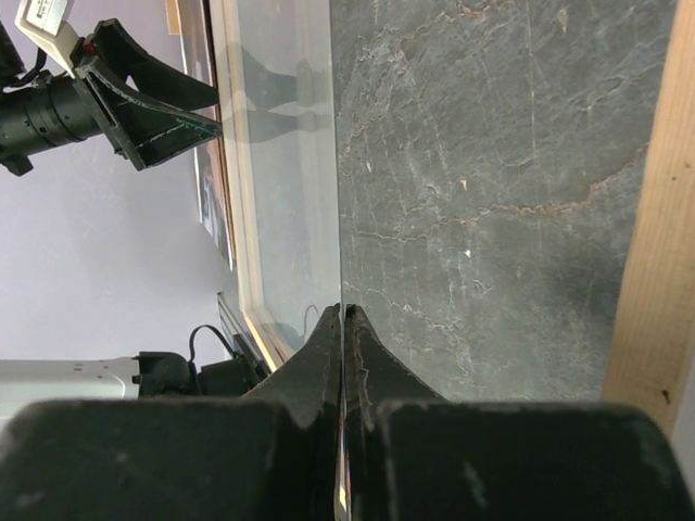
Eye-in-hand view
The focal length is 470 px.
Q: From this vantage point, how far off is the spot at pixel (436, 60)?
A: 16.3 centimetres
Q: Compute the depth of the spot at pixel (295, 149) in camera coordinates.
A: 32.8 centimetres
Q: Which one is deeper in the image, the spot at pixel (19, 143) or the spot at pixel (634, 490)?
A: The spot at pixel (19, 143)
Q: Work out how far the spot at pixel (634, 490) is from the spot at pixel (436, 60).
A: 15.8 centimetres
